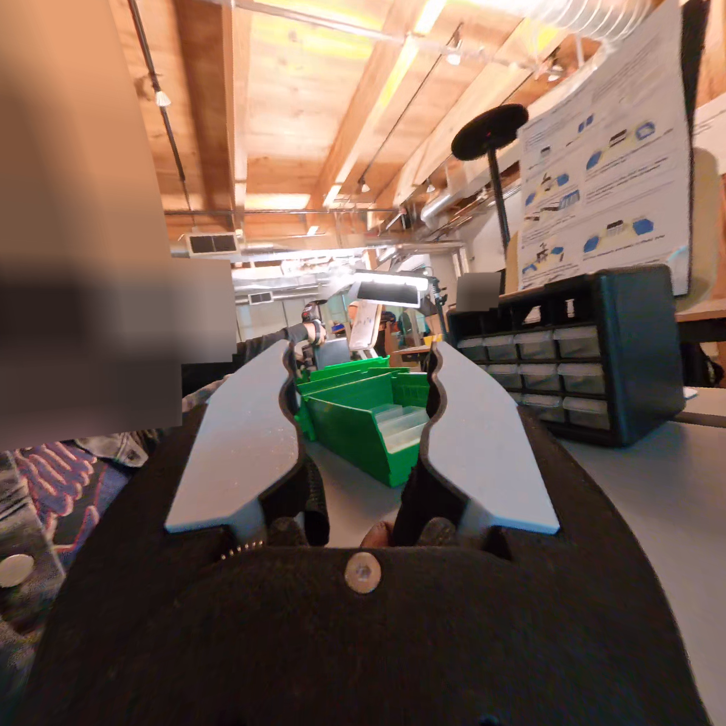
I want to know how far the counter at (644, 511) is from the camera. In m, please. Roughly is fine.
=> 0.26 metres
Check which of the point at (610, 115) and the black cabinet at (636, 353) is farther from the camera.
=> The point at (610, 115)
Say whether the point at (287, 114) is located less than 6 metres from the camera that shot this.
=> Yes
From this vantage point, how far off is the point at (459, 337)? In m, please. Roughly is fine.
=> 0.57 metres
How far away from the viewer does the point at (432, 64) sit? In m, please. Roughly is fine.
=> 3.00 metres
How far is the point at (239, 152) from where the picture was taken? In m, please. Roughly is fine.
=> 3.15 metres
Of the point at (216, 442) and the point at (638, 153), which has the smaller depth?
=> The point at (216, 442)
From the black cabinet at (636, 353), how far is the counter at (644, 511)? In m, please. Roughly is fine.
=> 0.20 metres
